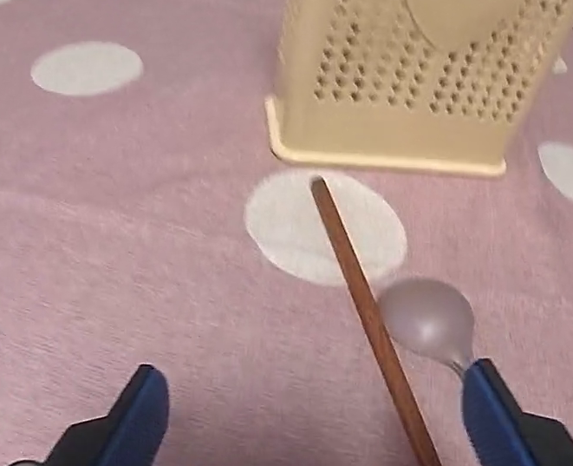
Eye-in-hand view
depth separation the spot at column 543, row 442 to the spot at column 410, row 377 - 10 cm.
farther-by the spot at column 393, row 439 vs the spot at column 570, row 458 - 9 cm.
camera depth of the spot at column 568, row 96 - 39 cm.
